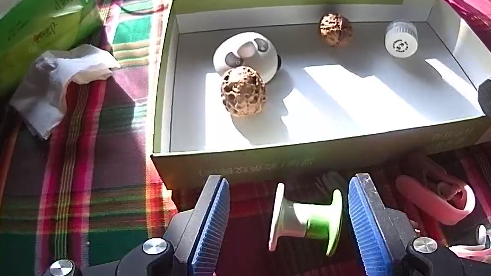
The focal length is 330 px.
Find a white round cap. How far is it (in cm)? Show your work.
Position in the image: (400, 39)
Edge pixels: (401, 21), (401, 58)
Size in pixels = 58 - 21 = 37 px
Real size: about 3.0 cm
Depth = focal length * real size / size in pixels = 330 * 3.0 / 37 = 26.8 cm
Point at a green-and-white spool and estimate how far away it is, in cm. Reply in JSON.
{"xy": [307, 219], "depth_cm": 13.9}
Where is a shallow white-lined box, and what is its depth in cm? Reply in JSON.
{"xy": [320, 158], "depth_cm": 16.5}
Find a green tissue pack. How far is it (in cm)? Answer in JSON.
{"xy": [28, 15], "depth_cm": 20.9}
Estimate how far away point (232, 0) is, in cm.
24.5
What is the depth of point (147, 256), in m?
0.071
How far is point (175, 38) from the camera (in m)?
0.242
